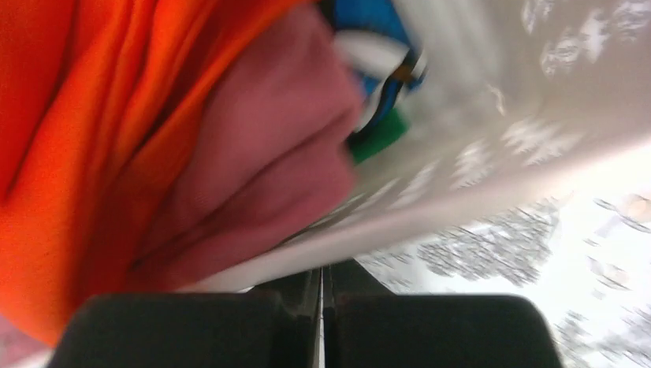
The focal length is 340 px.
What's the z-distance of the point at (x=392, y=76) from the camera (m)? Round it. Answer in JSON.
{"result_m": 0.12}
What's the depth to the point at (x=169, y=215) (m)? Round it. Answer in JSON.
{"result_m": 0.09}
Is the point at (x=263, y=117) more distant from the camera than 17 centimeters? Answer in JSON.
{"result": false}
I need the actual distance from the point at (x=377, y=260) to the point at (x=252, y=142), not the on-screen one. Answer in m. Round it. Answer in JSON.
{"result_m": 0.09}
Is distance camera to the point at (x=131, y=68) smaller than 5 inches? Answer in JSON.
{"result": true}
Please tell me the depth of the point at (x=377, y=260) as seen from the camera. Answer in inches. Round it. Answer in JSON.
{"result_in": 6}
